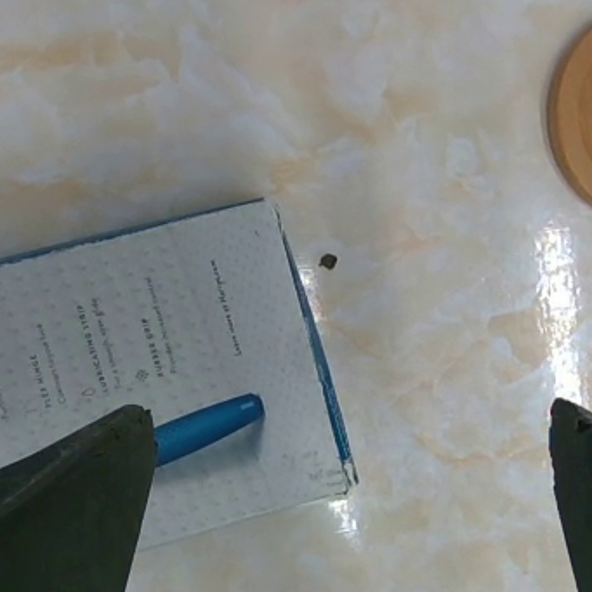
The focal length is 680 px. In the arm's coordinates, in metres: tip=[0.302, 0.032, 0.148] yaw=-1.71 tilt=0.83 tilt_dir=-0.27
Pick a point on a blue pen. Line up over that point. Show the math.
Blue pen: pixel (207, 426)
Where the gripper would land: (314, 373)
Offset right in the image ≈ -0.038 m
Offset up in the image ≈ -0.017 m
Image right, in the arm's axes = (cos(yaw), sin(yaw)) = (cos(-1.71), sin(-1.71)) = (-0.139, -0.990)
Image up, in the arm's axes = (-sin(yaw), cos(yaw)) = (0.990, -0.139)
Move = offset right * image right + offset up * image up = -0.038 * (-0.139, -0.990) + (-0.017) * (0.990, -0.139) = (-0.012, 0.040) m
Target = tip + move = (0.302, 0.032) + (-0.012, 0.040) = (0.290, 0.072) m
Distance to move = sqrt((-0.012)^2 + 0.040^2) = 0.042 m
Lined up before the move (within 0.02 m)? 0.042 >= 0.02, so no
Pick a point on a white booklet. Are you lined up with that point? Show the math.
White booklet: pixel (40, 368)
Where the gripper would land: (314, 373)
Offset right in the image ≈ -0.094 m
Offset up in the image ≈ 0.004 m
Image right, in the arm's axes = (cos(yaw), sin(yaw)) = (cos(-1.71), sin(-1.71)) = (-0.139, -0.990)
Image up, in the arm's axes = (-sin(yaw), cos(yaw)) = (0.990, -0.139)
Move = offset right * image right + offset up * image up = -0.094 * (-0.139, -0.990) + 0.004 * (0.990, -0.139) = (0.017, 0.093) m
Target = tip + move = (0.302, 0.032) + (0.017, 0.093) = (0.319, 0.125) m
Distance to move = sqrt(0.017^2 + 0.093^2) = 0.095 m
Lined up (within 0.02 m)? 0.095 >= 0.02, so no
